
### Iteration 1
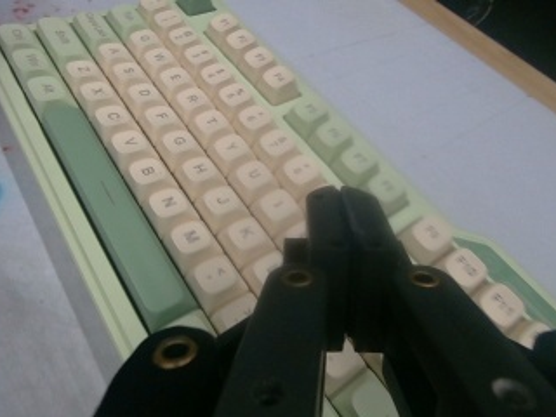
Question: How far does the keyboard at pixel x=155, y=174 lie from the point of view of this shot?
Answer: 16.1cm, roughly.

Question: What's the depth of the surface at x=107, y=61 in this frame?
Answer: Somewhere near 19.9cm.

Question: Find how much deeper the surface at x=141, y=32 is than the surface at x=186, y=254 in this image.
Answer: It's 7.3cm deeper.


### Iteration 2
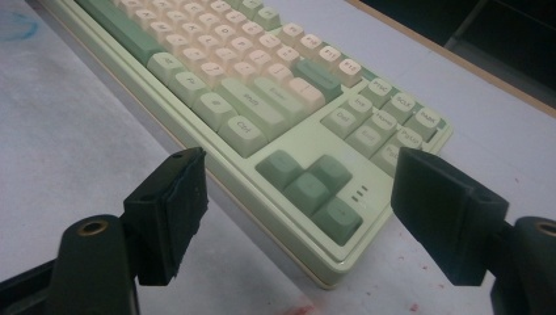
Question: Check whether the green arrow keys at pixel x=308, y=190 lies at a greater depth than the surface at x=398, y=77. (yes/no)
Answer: no

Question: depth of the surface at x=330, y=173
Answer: About 14.7cm from the camera.

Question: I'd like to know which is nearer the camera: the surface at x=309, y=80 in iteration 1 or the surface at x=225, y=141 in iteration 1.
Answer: The surface at x=225, y=141 in iteration 1 is in front.


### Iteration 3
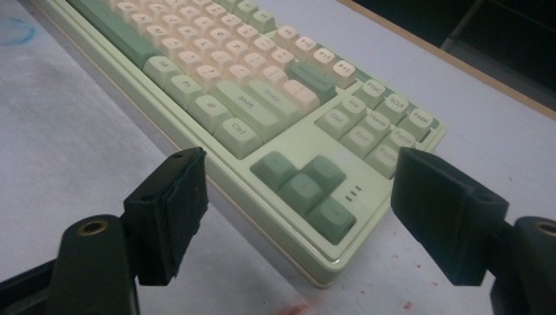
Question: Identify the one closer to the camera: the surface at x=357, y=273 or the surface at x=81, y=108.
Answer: It looks like the surface at x=357, y=273 is nearer.

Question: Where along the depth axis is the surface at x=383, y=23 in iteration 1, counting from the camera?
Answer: Roughly 33.7cm from the viewpoint.

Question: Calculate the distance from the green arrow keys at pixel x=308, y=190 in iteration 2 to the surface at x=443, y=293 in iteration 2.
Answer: That's roughly 9.5cm.

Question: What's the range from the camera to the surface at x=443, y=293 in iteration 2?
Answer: 15.1cm or so.

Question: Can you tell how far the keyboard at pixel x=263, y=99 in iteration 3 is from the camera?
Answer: 17.7cm or so.

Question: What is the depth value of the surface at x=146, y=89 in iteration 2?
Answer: The depth is 16.8cm.

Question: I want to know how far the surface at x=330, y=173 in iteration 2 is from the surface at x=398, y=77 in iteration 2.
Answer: 20.6cm

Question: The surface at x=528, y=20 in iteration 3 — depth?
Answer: The camera is 118.7cm from the surface at x=528, y=20 in iteration 3.

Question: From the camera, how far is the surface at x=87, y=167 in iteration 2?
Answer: About 14.7cm from the camera.

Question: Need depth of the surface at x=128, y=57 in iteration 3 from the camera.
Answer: The surface at x=128, y=57 in iteration 3 sits about 18.6cm away.

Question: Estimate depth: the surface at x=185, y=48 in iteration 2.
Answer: The surface at x=185, y=48 in iteration 2 sits about 18.5cm away.

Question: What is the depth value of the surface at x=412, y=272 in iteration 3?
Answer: Roughly 15.7cm.

